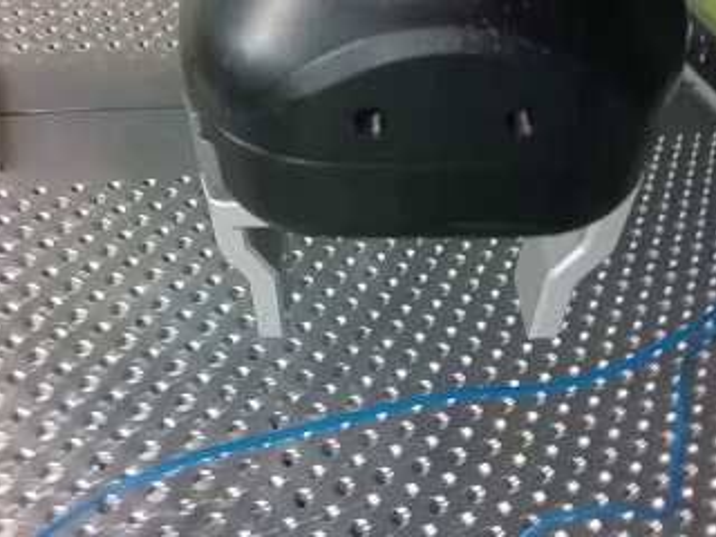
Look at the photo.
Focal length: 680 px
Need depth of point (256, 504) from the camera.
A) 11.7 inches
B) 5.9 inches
A

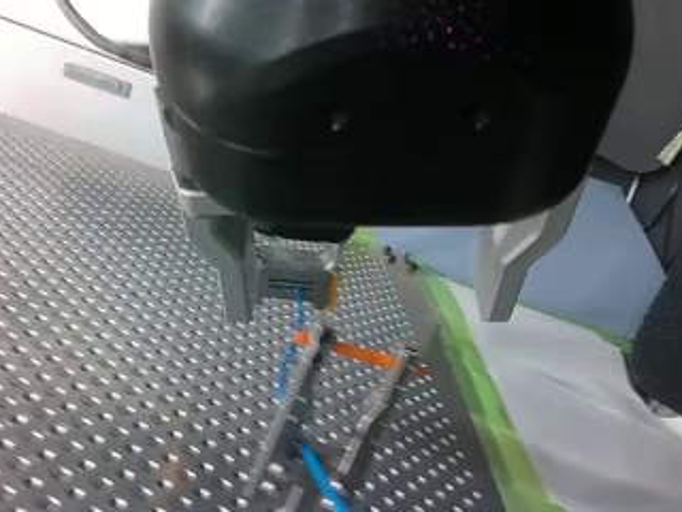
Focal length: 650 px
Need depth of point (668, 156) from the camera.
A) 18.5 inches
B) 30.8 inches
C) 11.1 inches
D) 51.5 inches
D

